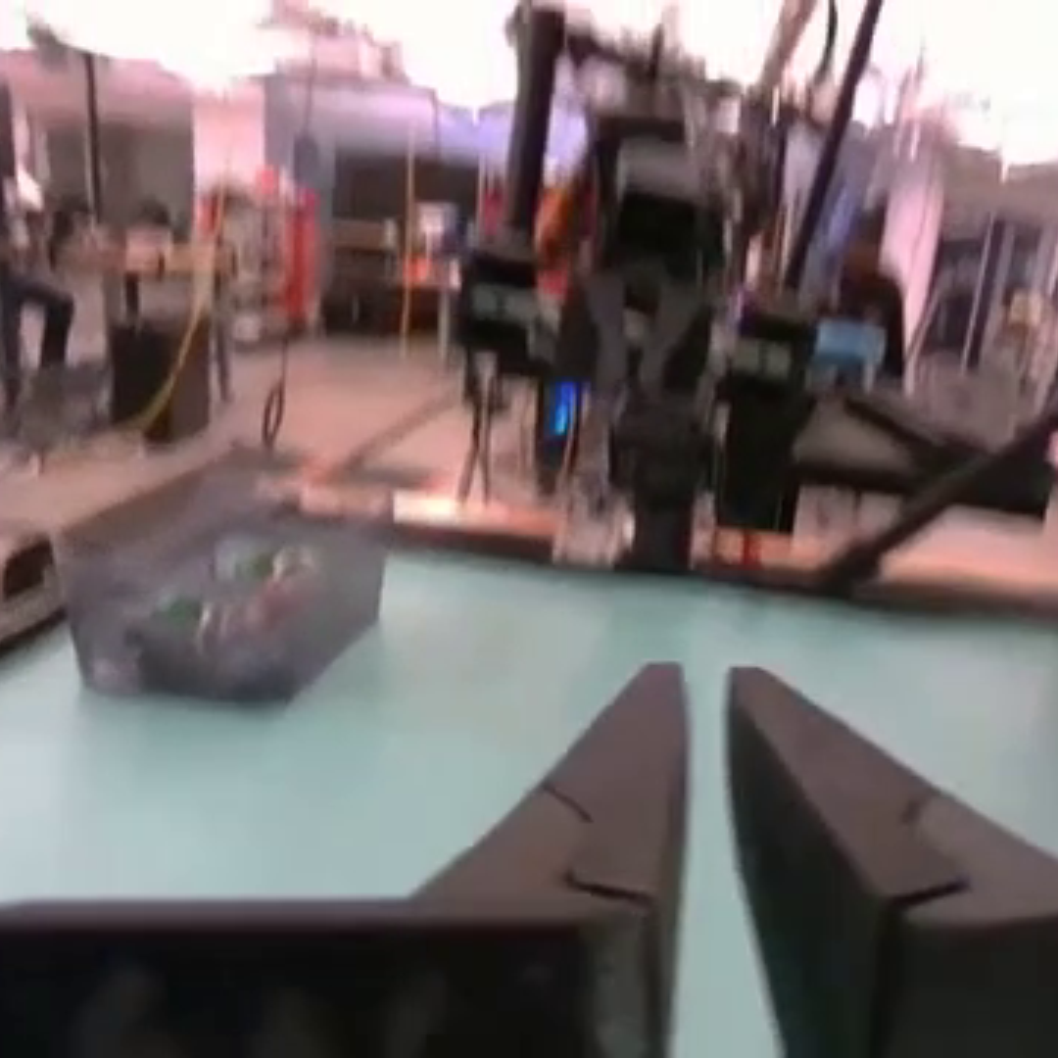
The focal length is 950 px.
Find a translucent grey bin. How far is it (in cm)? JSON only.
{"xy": [218, 603], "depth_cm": 54.4}
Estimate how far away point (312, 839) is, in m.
0.455
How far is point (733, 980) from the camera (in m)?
0.390
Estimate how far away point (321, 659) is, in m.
0.618
